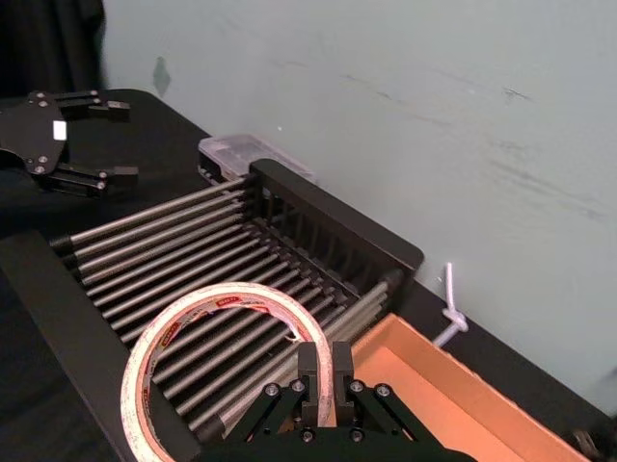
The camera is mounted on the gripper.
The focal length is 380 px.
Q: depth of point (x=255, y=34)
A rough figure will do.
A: 52 centimeters
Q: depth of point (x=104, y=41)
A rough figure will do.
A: 90 centimeters
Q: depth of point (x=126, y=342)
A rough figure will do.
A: 31 centimeters
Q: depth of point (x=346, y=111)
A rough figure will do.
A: 45 centimeters
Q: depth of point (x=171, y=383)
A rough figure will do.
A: 29 centimeters
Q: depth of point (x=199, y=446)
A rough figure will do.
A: 18 centimeters
